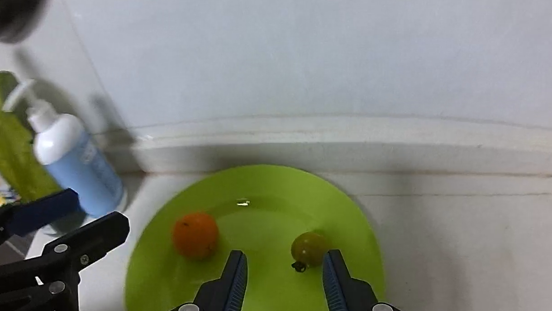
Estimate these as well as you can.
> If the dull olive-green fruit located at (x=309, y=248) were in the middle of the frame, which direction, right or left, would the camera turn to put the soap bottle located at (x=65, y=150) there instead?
Left.
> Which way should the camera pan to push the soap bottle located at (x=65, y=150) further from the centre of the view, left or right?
Right.
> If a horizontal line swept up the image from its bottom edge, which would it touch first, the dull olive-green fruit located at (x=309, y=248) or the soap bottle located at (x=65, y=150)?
The dull olive-green fruit.
